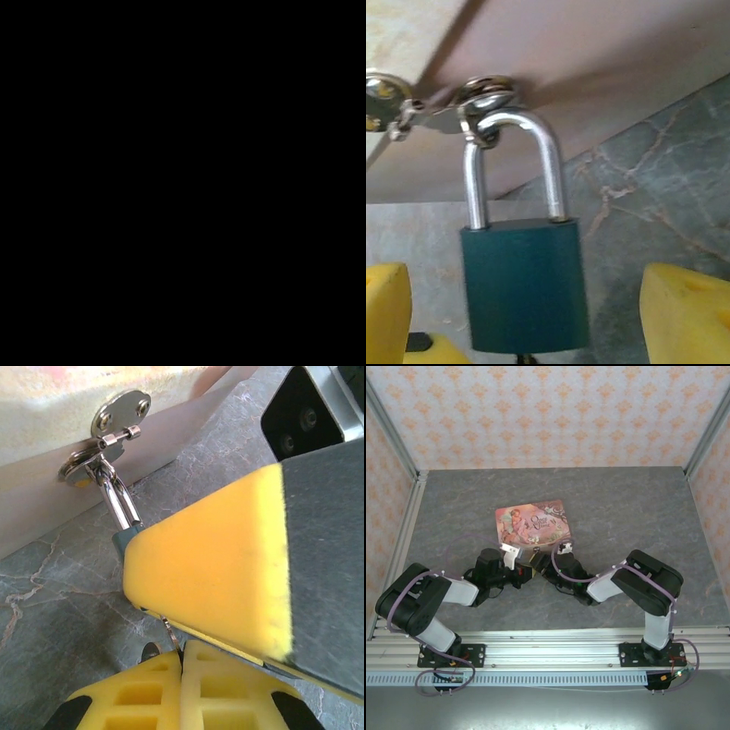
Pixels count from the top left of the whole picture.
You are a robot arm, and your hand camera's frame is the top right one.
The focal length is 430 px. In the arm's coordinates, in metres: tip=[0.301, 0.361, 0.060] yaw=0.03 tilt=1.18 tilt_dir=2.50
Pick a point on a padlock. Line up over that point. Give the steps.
Padlock: pixel (523, 285)
Where the gripper would land: (527, 283)
Offset right in the image ≈ 0.010 m
Offset up in the image ≈ 0.003 m
Image right, in the arm's axes = (cos(yaw), sin(yaw)) = (cos(0.03), sin(0.03)) = (1.000, 0.030)
Image up, in the arm's axes = (-sin(yaw), cos(yaw)) = (-0.030, 1.000)
Move = offset right · image right + offset up · image up = 0.010 · (1.000, 0.030) + 0.003 · (-0.030, 1.000) = (0.010, 0.003) m
Goal = tip + move = (0.301, 0.361) + (0.010, 0.003) = (0.311, 0.364) m
Length of the move = √(0.010² + 0.003²) = 0.010 m
Lined up already (within 0.02 m)? 0.010 < 0.02, so yes
